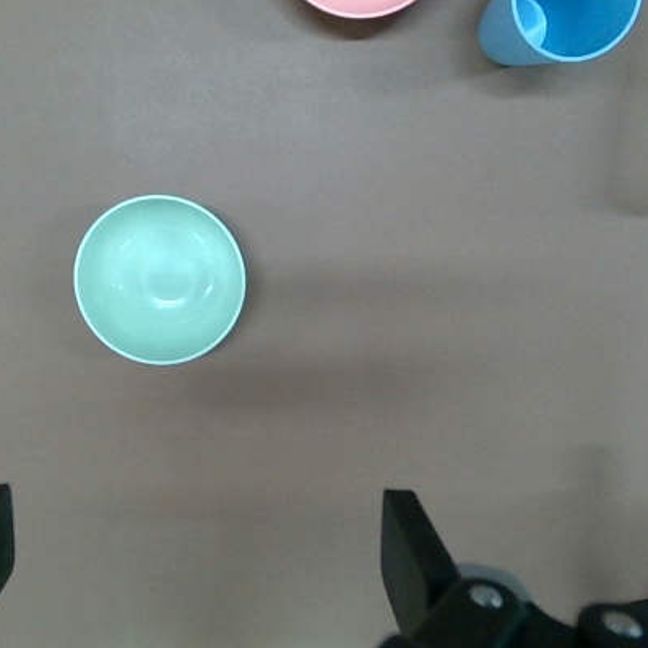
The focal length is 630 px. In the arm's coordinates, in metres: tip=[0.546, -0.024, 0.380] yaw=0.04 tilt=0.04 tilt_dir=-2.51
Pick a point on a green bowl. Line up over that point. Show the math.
Green bowl: at (159, 267)
Going straight down, the gripper lands at: (241, 289)
Error right in the picture ~ -0.070 m
Error up in the picture ~ 0.014 m
Picture right, in the arm's axes = (cos(yaw), sin(yaw)) = (cos(0.04), sin(0.04)) = (0.999, 0.040)
Picture up, in the arm's axes = (-sin(yaw), cos(yaw)) = (-0.040, 0.999)
Move = error right * picture right + error up * picture up = -0.070 * (0.999, 0.040) + 0.014 * (-0.040, 0.999) = (-0.070, 0.011) m
New position = tip + move = (0.546, -0.024) + (-0.070, 0.011) = (0.476, -0.013) m
Distance to move = sqrt((-0.070)**2 + 0.011**2) = 0.071 m
Lined up before moving (within 0.02 m)? 0.071 >= 0.02, so no
